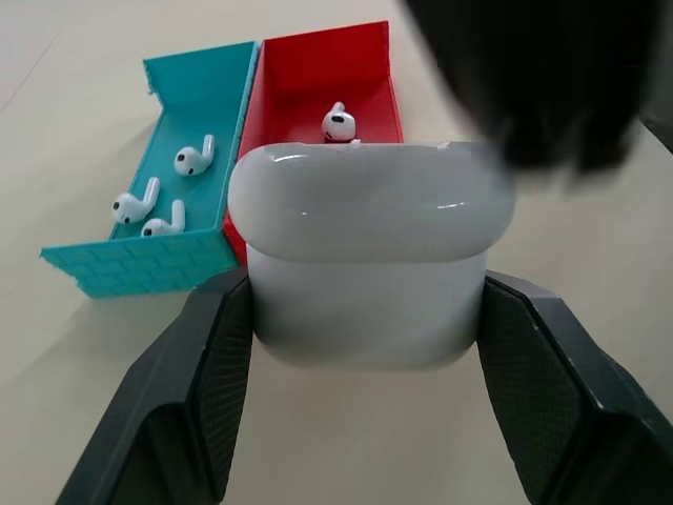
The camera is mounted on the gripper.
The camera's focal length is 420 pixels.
Q: How far away does the white case located at (367, 254) sit from the point where this was shot? In cm, please. Format: JSON
A: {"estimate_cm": 8}
Q: Give your best guess for how wide the white case located at (367, 254) is. In cm, please. Format: JSON
A: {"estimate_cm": 5}
